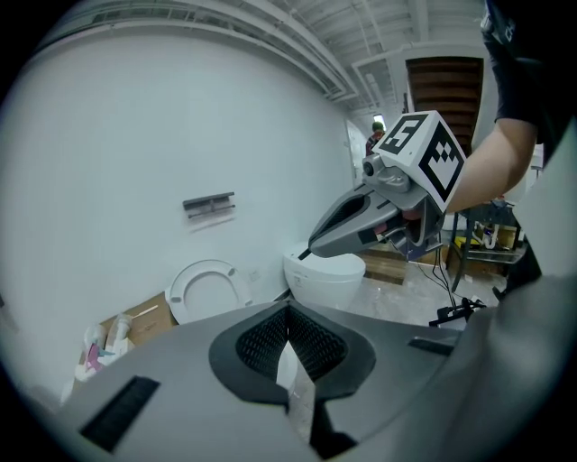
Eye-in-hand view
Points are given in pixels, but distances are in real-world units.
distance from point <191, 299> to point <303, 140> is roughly 66.2 inches
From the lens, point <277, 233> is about 46.9 inches away.
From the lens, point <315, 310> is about 3.6 inches away.
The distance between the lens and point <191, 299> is 19.5 inches.
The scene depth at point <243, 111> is 32.4 inches.
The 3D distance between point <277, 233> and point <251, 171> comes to 21.6 inches.
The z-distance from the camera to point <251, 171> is 37.4 inches.
